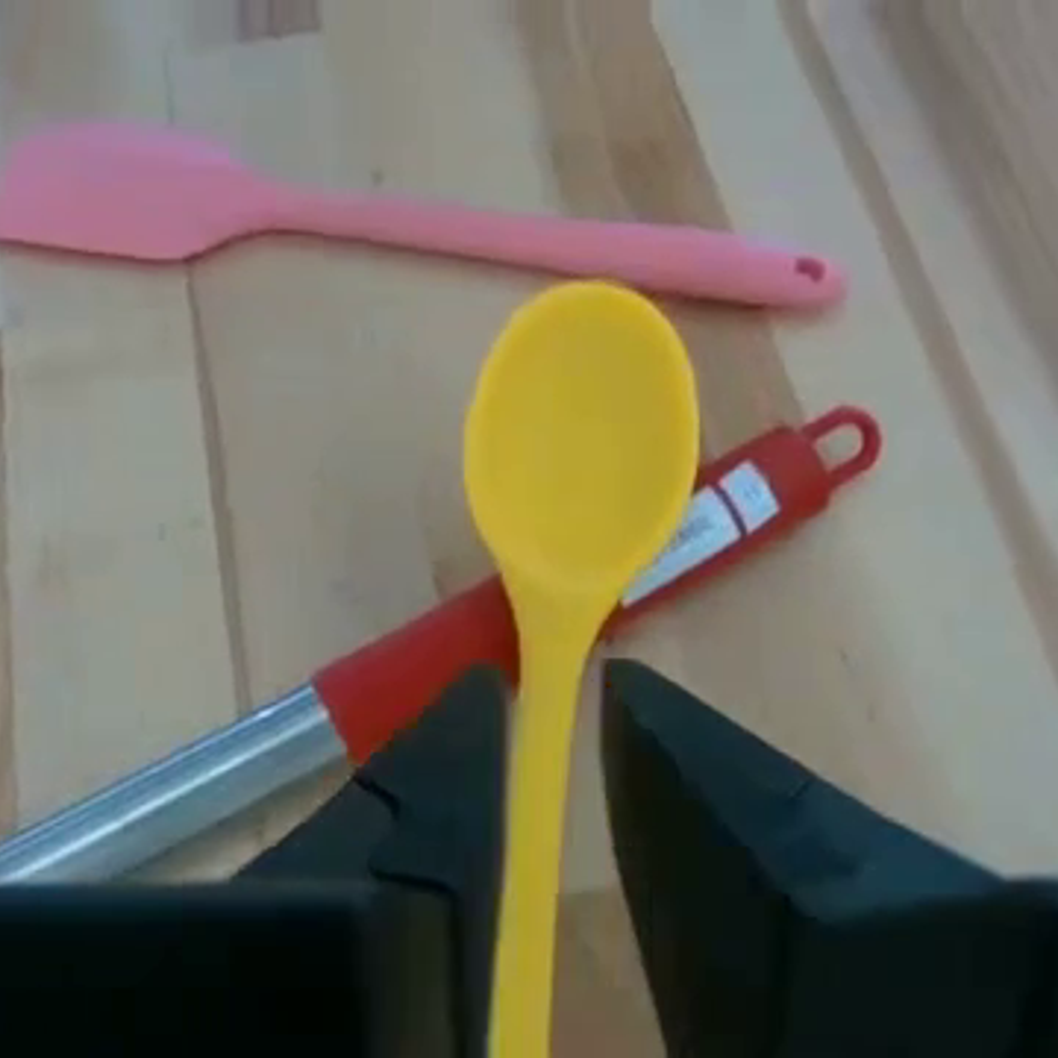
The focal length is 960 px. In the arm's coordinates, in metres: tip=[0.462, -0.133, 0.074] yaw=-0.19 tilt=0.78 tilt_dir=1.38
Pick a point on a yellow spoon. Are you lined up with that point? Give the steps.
Yellow spoon: pixel (571, 471)
Where the gripper would land, going straight down: (533, 790)
Error right in the image ≈ 0.007 m
Error up in the image ≈ 0.052 m
Image right, in the arm's axes = (cos(yaw), sin(yaw)) = (cos(-0.19), sin(-0.19)) = (0.982, -0.189)
Image up, in the arm's axes = (-sin(yaw), cos(yaw)) = (0.189, 0.982)
Move = error right × image right + error up × image up = 0.007 × (0.982, -0.189) + 0.052 × (0.189, 0.982) = (0.017, 0.050) m
Target = tip + move = (0.462, -0.133) + (0.017, 0.050) = (0.479, -0.083) m
Distance to move = √(0.017² + 0.050²) = 0.053 m
Lined up (within 0.02 m)? 0.053 ≥ 0.02, so no
